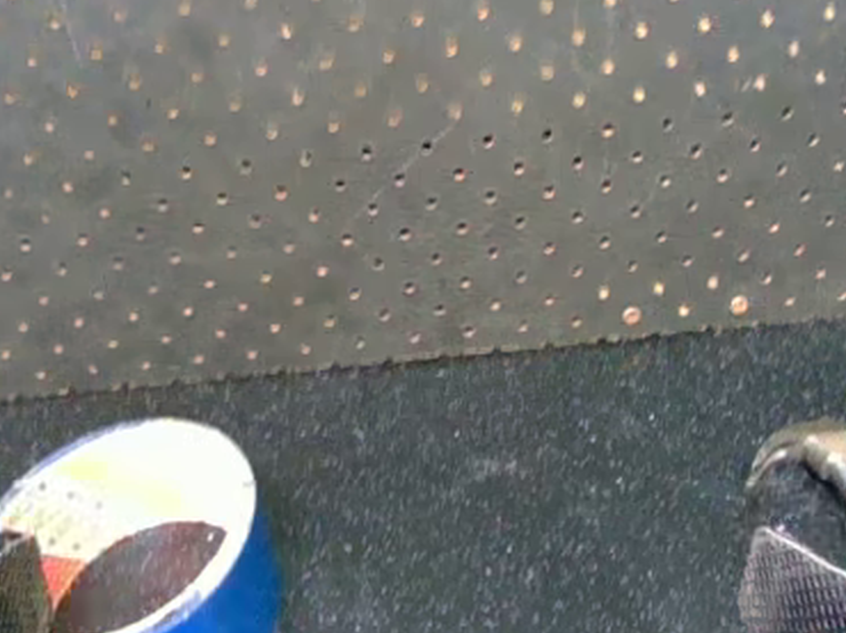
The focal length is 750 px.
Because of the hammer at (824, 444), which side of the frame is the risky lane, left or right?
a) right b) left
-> a
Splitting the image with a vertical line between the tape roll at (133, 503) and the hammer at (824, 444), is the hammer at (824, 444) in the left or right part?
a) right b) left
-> a
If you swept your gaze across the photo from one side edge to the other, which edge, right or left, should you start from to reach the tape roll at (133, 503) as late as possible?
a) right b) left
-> a
